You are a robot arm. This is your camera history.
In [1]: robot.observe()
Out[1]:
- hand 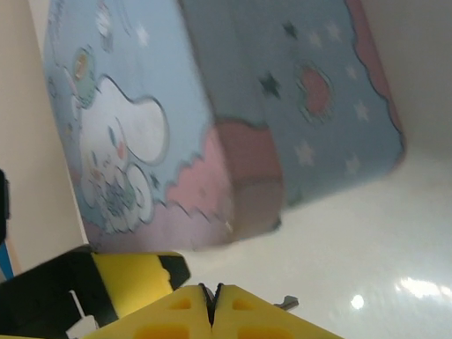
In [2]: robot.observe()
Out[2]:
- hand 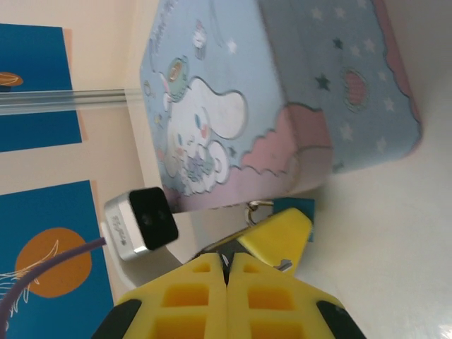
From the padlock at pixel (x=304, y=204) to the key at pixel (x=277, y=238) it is 2.7 centimeters.
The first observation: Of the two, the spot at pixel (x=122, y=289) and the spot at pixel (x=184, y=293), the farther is the spot at pixel (x=122, y=289).
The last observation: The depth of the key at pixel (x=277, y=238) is 15.0 centimeters.
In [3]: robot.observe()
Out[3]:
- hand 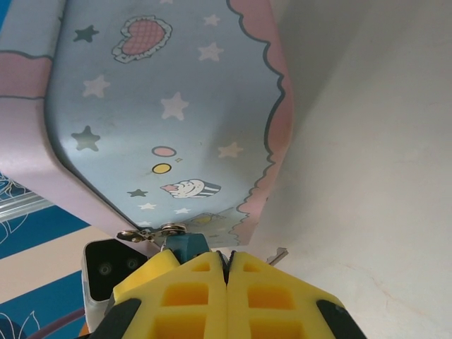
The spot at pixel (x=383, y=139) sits 13.1 centimeters from the camera.
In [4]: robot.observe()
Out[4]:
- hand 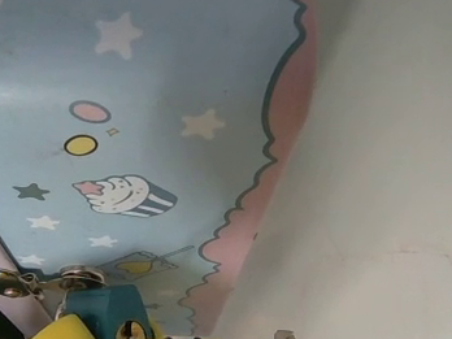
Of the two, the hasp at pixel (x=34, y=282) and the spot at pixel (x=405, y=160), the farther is the spot at pixel (x=405, y=160).
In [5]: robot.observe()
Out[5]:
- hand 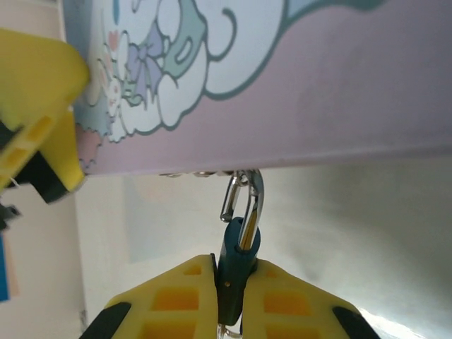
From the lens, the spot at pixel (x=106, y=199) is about 37.8 centimeters away.
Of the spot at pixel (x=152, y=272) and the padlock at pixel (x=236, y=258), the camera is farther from the spot at pixel (x=152, y=272).
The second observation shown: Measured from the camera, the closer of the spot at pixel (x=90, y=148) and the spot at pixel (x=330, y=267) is the spot at pixel (x=330, y=267).
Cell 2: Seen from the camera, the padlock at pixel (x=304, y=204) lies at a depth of 16.1 centimeters.
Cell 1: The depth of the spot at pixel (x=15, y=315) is 16.5 centimeters.
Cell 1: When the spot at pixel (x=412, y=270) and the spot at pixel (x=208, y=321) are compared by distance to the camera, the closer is the spot at pixel (x=208, y=321).
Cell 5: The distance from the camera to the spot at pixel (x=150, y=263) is 27.0 centimeters.
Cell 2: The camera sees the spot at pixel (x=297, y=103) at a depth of 8.9 centimeters.
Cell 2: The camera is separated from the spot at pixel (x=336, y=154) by 9.6 centimeters.
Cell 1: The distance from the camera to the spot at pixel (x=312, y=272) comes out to 16.2 centimeters.
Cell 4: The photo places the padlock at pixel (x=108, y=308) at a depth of 11.5 centimeters.
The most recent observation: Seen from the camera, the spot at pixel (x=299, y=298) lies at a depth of 6.6 centimeters.
